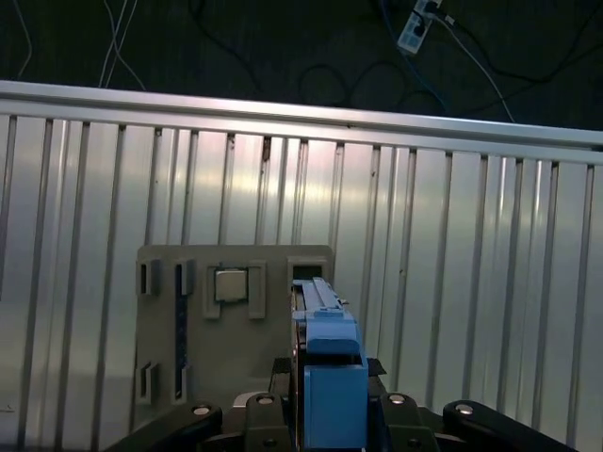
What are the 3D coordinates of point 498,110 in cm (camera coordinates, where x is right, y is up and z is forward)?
(67.8, 41.3, 126.2)

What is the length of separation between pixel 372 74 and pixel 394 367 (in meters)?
1.10

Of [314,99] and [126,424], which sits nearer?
[126,424]

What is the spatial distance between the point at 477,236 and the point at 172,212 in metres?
0.33

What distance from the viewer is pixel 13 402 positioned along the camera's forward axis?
1.313 feet

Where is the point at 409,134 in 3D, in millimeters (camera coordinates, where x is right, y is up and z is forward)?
(121, 108, 411)

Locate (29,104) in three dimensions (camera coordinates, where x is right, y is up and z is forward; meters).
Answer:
(-0.297, 0.139, 0.406)

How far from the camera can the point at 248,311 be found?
395 millimetres

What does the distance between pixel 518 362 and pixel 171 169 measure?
0.43 meters

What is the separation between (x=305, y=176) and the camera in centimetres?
40.8

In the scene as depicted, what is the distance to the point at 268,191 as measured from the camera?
407 millimetres

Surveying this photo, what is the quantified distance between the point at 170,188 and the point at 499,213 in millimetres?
364

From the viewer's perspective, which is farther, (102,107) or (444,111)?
(444,111)

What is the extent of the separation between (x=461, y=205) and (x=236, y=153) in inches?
9.92

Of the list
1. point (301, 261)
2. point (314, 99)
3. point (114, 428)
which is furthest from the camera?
point (314, 99)

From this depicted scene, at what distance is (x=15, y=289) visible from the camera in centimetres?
40.1

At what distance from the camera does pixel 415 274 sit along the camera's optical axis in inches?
16.02

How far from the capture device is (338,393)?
0.12 m

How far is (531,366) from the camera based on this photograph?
40.6 centimetres

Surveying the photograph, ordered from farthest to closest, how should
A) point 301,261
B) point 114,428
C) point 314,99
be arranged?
1. point 314,99
2. point 114,428
3. point 301,261

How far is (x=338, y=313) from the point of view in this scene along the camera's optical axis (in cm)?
14.0

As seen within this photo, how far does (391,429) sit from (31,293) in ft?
1.44

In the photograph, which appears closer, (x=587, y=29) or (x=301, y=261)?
(x=301, y=261)
